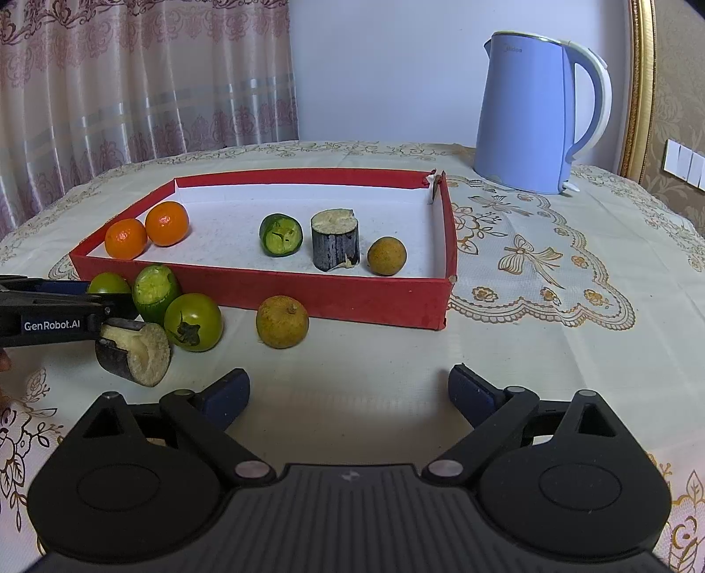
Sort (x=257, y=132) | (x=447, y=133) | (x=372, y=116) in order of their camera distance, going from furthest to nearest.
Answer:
(x=257, y=132)
(x=372, y=116)
(x=447, y=133)

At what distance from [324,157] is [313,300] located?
39.0cm

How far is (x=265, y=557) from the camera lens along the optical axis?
1.37 inches

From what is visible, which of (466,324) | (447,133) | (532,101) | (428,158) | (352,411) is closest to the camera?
(352,411)

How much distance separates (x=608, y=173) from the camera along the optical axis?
1.798 ft

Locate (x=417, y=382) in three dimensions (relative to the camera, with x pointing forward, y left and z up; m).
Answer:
(0.157, -0.034, -0.044)

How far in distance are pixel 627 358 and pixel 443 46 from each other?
1072mm

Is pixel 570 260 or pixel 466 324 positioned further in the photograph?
pixel 570 260

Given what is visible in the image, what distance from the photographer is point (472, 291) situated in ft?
0.707

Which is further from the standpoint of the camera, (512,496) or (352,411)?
(352,411)

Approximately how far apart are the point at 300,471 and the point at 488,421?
0.155ft

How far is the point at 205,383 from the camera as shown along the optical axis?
6.20 inches

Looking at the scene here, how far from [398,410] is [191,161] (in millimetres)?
627

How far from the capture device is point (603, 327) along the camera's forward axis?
17.8 centimetres

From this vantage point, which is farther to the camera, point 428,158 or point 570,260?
point 428,158

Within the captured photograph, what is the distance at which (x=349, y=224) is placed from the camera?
0.230 metres

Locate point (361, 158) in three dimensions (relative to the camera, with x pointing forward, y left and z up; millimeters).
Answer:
(493, -20, 213)

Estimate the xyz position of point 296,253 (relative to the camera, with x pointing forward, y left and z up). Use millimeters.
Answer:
(258, 42, 31)

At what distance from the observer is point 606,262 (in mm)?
245

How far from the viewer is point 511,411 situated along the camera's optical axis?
76 mm

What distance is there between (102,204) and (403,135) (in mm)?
980

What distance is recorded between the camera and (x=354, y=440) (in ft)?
0.436

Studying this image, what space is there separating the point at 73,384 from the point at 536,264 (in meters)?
0.348
